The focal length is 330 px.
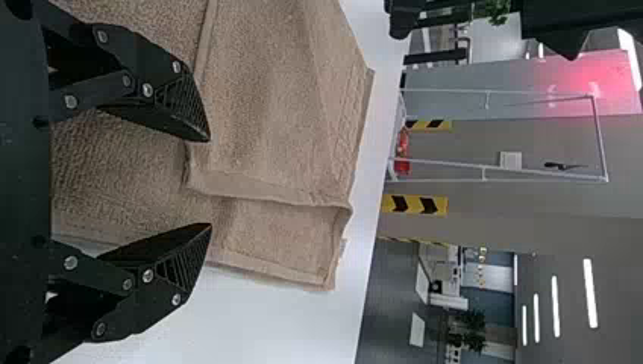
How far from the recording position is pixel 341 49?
0.42 metres

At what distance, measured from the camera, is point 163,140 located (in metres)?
0.19

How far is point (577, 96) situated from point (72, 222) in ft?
7.92

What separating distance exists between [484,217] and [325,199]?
200.1 cm

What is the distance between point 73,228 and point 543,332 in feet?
34.42

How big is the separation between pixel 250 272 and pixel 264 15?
207 mm

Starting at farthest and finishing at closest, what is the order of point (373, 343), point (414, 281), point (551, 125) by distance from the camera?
1. point (414, 281)
2. point (373, 343)
3. point (551, 125)

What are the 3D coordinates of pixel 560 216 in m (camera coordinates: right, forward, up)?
(1.319, 1.841, -0.200)

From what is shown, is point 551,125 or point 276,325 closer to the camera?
point 276,325

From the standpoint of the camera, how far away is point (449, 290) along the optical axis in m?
8.58

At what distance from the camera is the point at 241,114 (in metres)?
0.24

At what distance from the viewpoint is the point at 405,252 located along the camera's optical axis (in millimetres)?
5229

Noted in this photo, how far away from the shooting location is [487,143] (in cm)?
219.3

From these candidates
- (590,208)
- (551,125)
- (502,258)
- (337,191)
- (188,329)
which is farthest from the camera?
(502,258)

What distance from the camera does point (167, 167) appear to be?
0.638 ft

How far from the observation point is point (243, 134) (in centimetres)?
24.7

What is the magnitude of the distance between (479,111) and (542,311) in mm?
8479

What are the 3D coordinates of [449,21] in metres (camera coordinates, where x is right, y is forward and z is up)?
(0.841, 2.232, 1.084)

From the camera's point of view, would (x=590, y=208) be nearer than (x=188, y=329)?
No

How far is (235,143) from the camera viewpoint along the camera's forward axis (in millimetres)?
240

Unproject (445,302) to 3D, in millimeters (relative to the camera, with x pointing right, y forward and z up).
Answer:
(3038, 8394, -3125)

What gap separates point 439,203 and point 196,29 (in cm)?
209.7

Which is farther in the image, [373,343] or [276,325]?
[373,343]
